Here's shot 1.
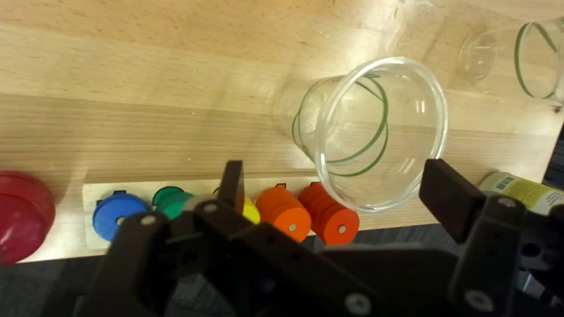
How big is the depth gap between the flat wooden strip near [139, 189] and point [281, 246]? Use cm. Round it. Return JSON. {"result_cm": 16}
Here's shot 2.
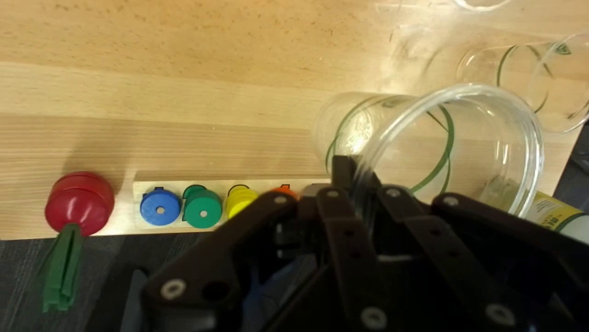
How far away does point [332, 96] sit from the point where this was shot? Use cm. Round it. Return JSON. {"result_cm": 36}
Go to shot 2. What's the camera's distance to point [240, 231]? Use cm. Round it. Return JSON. {"result_cm": 11}
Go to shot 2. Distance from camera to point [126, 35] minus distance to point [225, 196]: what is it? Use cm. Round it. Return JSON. {"result_cm": -7}
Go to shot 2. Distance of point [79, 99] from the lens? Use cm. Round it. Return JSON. {"result_cm": 30}
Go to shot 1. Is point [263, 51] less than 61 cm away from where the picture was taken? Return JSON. {"result": true}
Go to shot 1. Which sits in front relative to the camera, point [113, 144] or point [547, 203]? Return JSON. {"result": "point [113, 144]"}
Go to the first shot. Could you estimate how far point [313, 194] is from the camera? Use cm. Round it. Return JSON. {"result_cm": 29}
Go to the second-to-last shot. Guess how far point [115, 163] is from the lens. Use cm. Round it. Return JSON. {"result_cm": 24}
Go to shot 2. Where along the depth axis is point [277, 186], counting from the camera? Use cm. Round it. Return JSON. {"result_cm": 37}
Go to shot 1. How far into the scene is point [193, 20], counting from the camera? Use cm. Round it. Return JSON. {"result_cm": 23}
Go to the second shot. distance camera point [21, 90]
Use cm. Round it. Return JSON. {"result_cm": 28}
